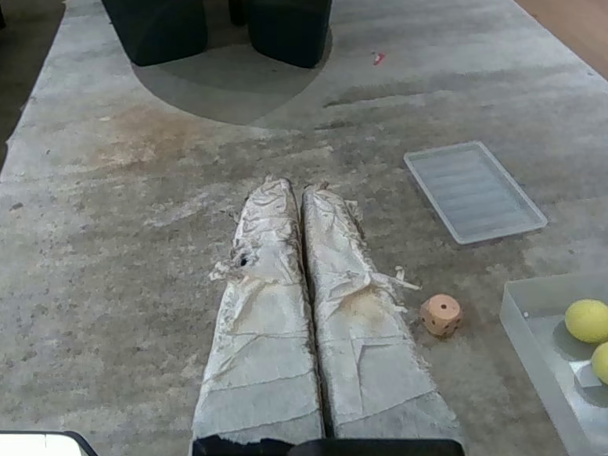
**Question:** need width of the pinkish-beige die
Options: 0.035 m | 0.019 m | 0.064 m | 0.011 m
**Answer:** 0.064 m

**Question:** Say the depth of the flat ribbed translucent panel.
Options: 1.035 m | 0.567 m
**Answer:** 1.035 m

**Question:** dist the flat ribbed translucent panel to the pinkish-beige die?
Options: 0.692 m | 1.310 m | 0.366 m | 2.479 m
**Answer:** 0.366 m

